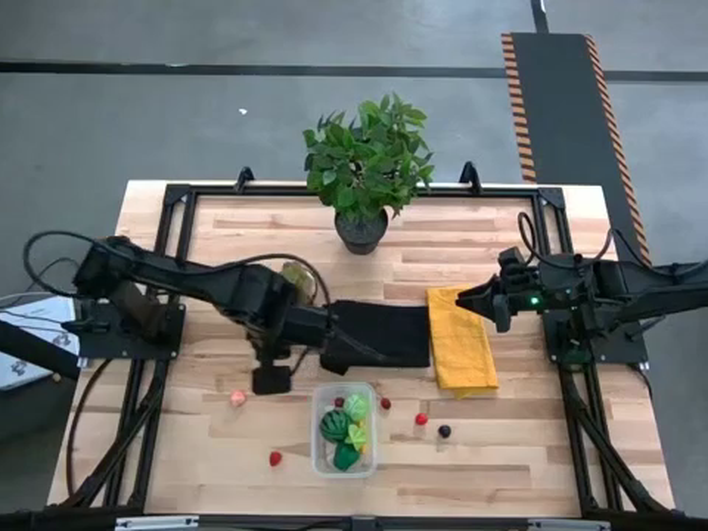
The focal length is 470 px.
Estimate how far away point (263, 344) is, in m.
0.717
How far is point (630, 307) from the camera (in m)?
0.874
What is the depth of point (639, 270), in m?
0.746
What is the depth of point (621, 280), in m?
0.738
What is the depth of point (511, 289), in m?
0.790
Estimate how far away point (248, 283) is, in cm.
58.7
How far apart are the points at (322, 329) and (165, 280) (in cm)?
21.2
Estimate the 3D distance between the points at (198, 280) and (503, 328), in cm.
47.0
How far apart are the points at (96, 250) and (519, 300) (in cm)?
66.7
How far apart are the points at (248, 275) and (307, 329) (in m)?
0.112
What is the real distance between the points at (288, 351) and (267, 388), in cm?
7.6
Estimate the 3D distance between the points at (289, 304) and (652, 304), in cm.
66.6
